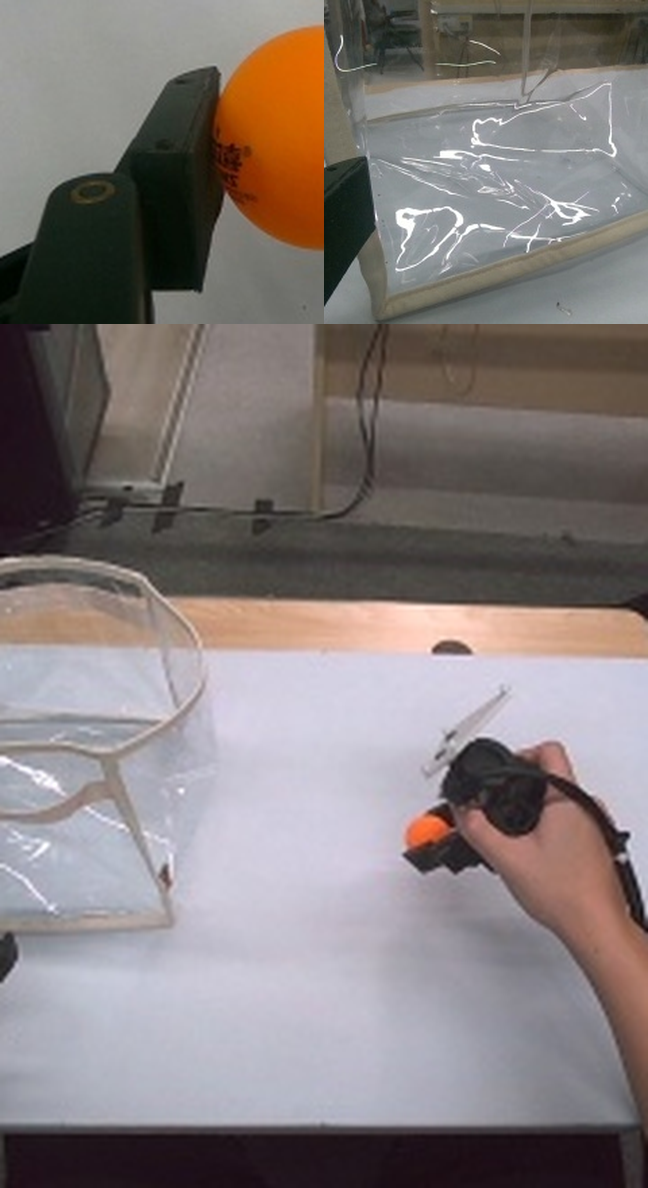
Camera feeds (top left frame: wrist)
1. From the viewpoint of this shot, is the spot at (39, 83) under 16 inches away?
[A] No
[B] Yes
[B]
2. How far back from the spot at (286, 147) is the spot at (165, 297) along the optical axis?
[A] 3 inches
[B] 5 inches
[A]
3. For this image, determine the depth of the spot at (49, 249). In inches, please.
3 inches
